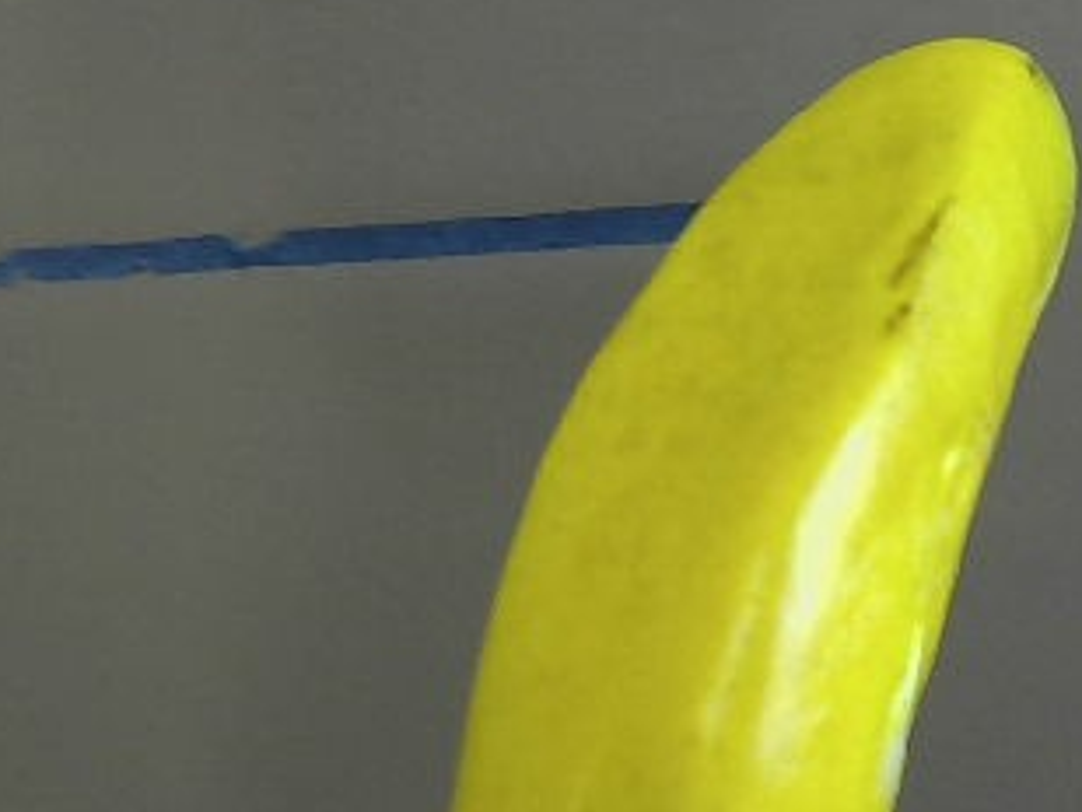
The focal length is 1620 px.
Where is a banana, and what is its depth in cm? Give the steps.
Pixel: (737, 551)
Opposite edges: (535, 486), (946, 602)
Apparent size = √((946 - 535)² + (602 - 486)²) = 427 px
Actual size ≈ 3.8 cm
Distance = focal length × actual size / apparent size = 1620 × 3.8 / 427 = 14.4 cm
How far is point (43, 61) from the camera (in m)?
0.462
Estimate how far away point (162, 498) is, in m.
0.433
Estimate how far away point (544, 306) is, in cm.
42.4
